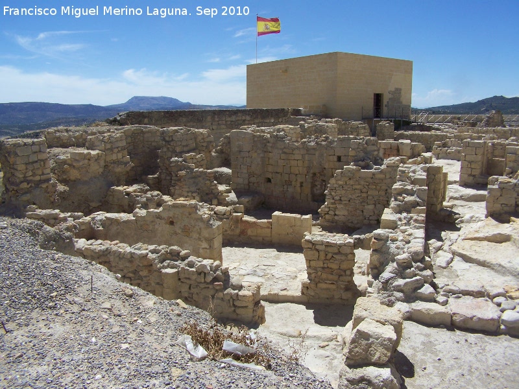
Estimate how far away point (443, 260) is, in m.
6.016
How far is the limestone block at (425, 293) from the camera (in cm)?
455.7
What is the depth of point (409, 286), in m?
4.688
